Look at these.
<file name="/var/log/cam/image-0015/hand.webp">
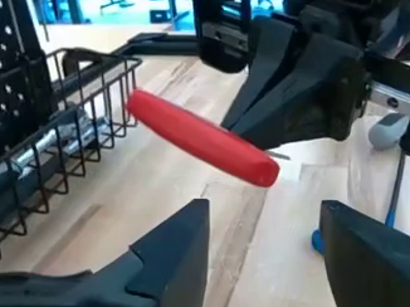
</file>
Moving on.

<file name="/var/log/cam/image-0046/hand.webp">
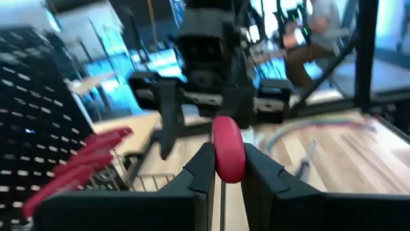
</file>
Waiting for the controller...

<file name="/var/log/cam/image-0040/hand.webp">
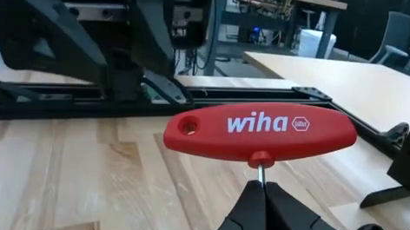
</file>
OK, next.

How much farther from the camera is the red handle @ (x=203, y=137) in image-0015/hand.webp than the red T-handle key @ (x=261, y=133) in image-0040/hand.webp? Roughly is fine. 46 millimetres.
